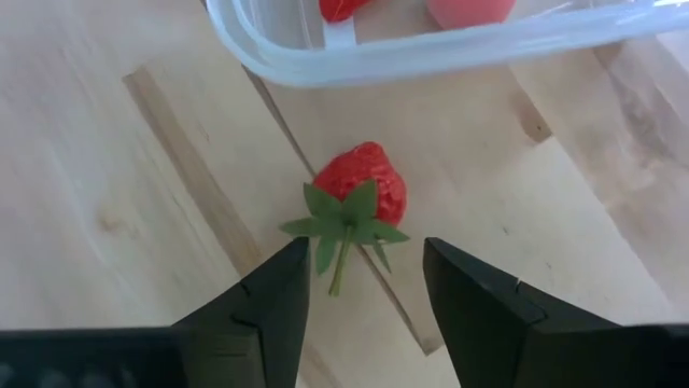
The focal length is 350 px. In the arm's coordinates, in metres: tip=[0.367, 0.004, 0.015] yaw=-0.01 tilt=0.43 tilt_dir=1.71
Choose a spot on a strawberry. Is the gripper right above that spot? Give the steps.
Strawberry: pixel (362, 193)
Where the gripper would land: (375, 249)
Offset right in the picture ≈ -0.004 m
Offset up in the picture ≈ 0.019 m
Picture right, in the arm's axes = (cos(yaw), sin(yaw)) = (cos(-0.01), sin(-0.01)) = (1.000, -0.010)
Picture up, in the arm's axes = (-sin(yaw), cos(yaw)) = (0.010, 1.000)
Move = offset right * picture right + offset up * picture up = -0.004 * (1.000, -0.010) + 0.019 * (0.010, 1.000) = (-0.004, 0.019) m
Target = tip + move = (0.367, 0.004) + (-0.004, 0.019) = (0.363, 0.023) m
Length of the move = sqrt((-0.004)^2 + 0.019^2) = 0.019 m
Lined up (within 0.02 m)? 0.019 < 0.02, so yes
